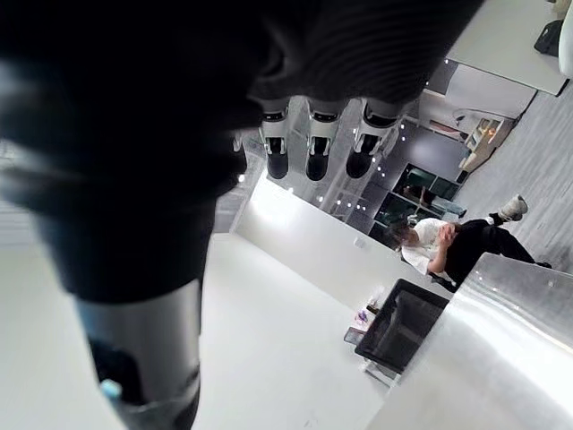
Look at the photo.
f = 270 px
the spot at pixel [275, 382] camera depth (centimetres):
136.6
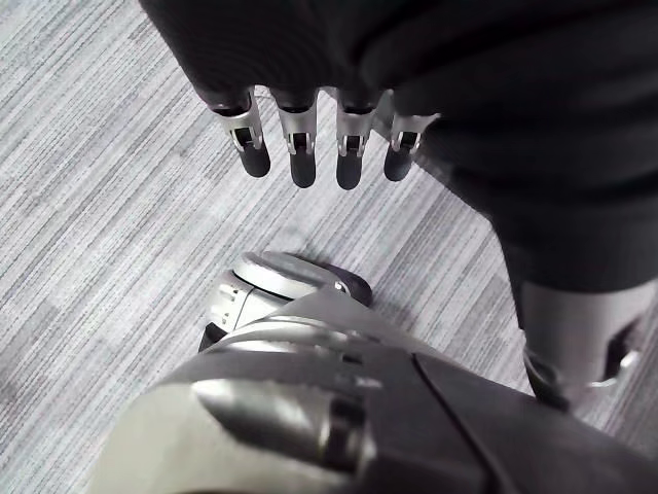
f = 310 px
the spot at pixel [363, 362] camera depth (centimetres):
13.2
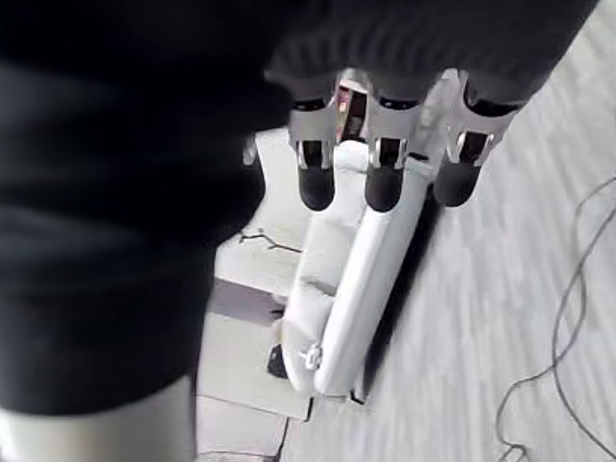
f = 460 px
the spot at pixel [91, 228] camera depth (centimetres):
5.7
